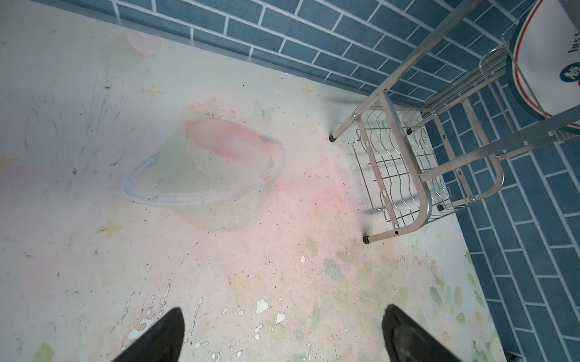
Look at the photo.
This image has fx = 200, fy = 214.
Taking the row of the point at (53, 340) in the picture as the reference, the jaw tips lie above it.
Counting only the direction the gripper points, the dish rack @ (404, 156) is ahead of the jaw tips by 0.245 m.
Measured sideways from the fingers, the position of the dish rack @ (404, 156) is 0.188 m to the right.
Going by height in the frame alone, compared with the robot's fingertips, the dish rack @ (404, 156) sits higher.
